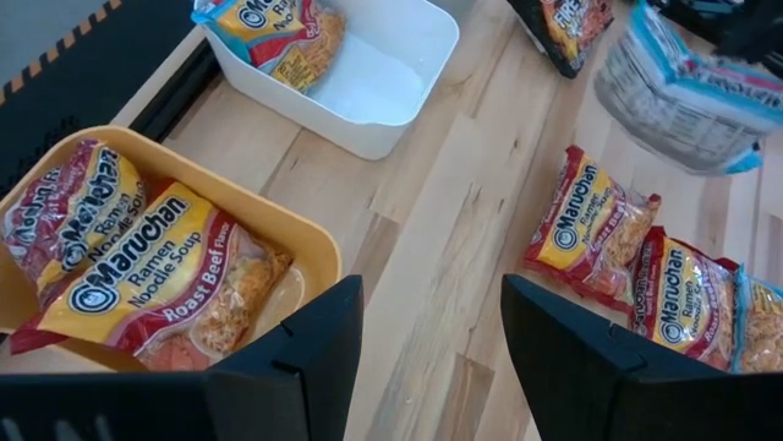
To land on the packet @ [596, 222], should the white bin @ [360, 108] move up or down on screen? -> Down
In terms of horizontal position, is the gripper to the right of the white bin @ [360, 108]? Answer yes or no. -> Yes
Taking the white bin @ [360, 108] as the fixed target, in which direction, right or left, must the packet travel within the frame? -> Left
